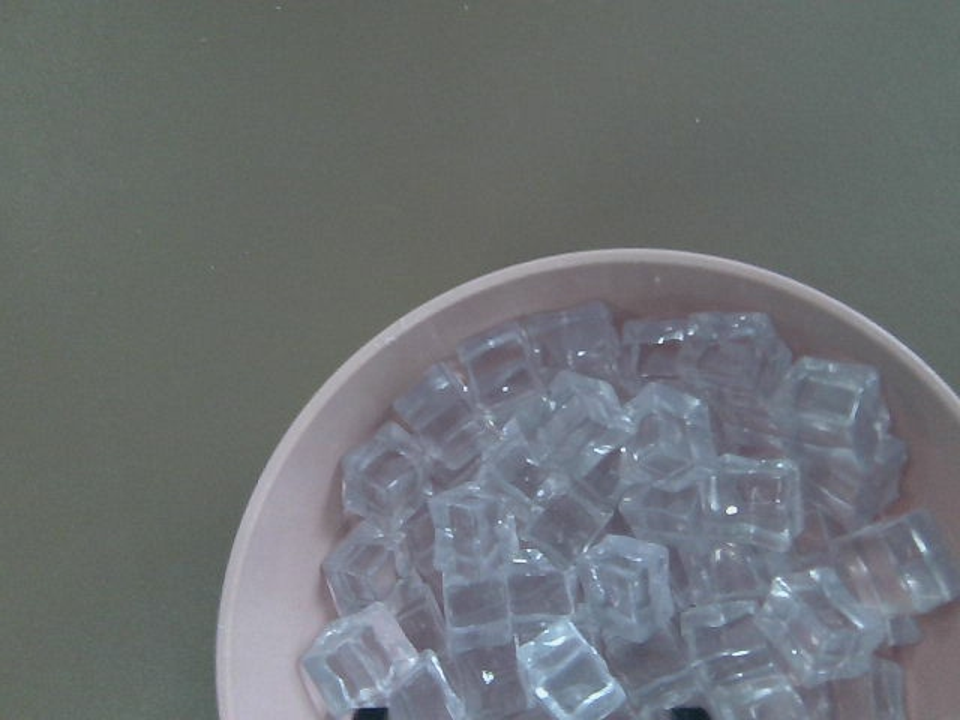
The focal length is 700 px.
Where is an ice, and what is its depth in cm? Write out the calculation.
Location: (624, 576)
Endpoints: (618, 536), (630, 637)
Size in pixels = sqrt((630 - 618)^2 + (637 - 536)^2) = 102 px
True size: about 3.0 cm
Distance = focal length * true size / size in pixels = 700 * 3.0 / 102 = 20.6 cm
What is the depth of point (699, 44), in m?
0.265
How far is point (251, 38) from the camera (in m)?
0.276
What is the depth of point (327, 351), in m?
0.271
